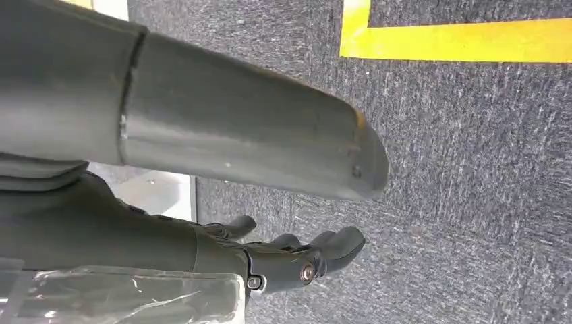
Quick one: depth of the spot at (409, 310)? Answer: 69.5 cm
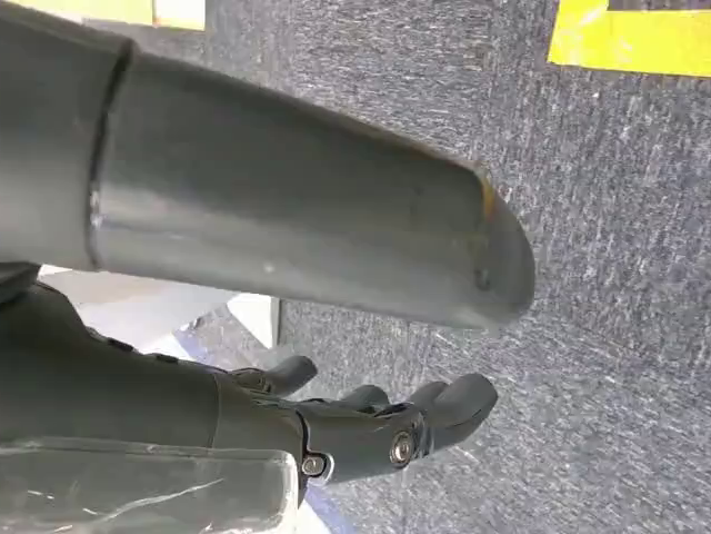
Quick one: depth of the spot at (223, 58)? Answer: 128.3 cm
